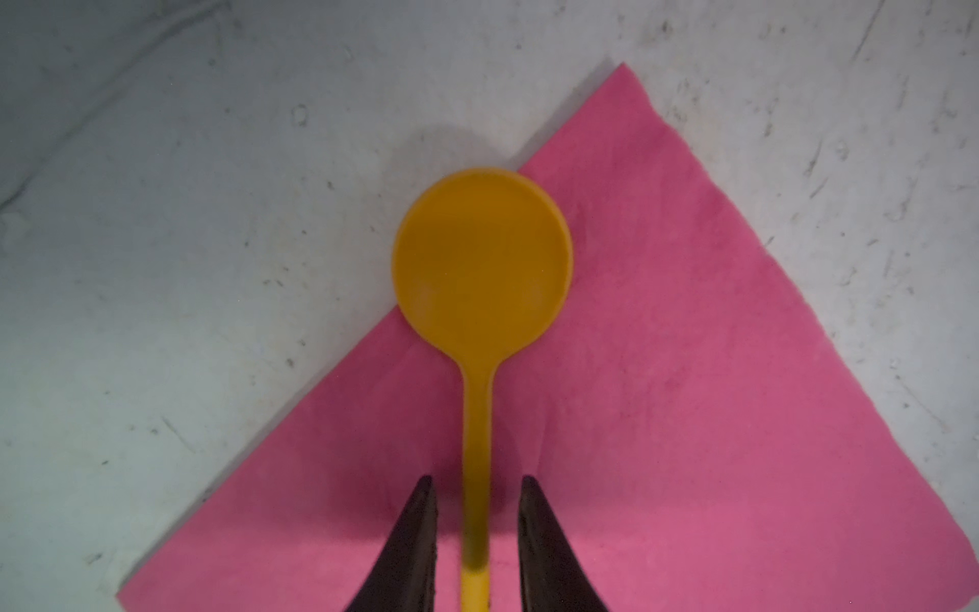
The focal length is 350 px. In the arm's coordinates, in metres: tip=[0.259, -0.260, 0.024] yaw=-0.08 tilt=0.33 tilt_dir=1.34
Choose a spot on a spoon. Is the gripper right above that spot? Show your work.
Spoon: pixel (482, 254)
Going straight down, the gripper lands at: (477, 500)
Error right in the picture ≈ 0.001 m
Error up in the picture ≈ 0.062 m
Picture right, in the arm's axes = (cos(yaw), sin(yaw)) = (cos(-0.08), sin(-0.08)) = (0.997, -0.080)
Picture up, in the arm's axes = (-sin(yaw), cos(yaw)) = (0.080, 0.997)
Move = error right × picture right + error up × picture up = 0.001 × (0.997, -0.080) + 0.062 × (0.080, 0.997) = (0.006, 0.062) m
Goal = tip + move = (0.259, -0.260) + (0.006, 0.062) = (0.265, -0.198) m
Distance to move = √(0.006² + 0.062²) = 0.062 m
Lined up (within 0.02 m)? 0.062 ≥ 0.02, so no
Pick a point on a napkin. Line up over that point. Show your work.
Napkin: pixel (689, 397)
Going straight down, the gripper lands at: (477, 500)
Error right in the picture ≈ 0.060 m
Error up in the picture ≈ 0.025 m
Picture right, in the arm's axes = (cos(yaw), sin(yaw)) = (cos(-0.08), sin(-0.08)) = (0.997, -0.080)
Picture up, in the arm's axes = (-sin(yaw), cos(yaw)) = (0.080, 0.997)
Move = error right × picture right + error up × picture up = 0.060 × (0.997, -0.080) + 0.025 × (0.080, 0.997) = (0.062, 0.020) m
Goal = tip + move = (0.259, -0.260) + (0.062, 0.020) = (0.321, -0.240) m
Distance to move = √(0.062² + 0.020²) = 0.065 m
Lined up already (within 0.02 m)? 0.065 ≥ 0.02, so no
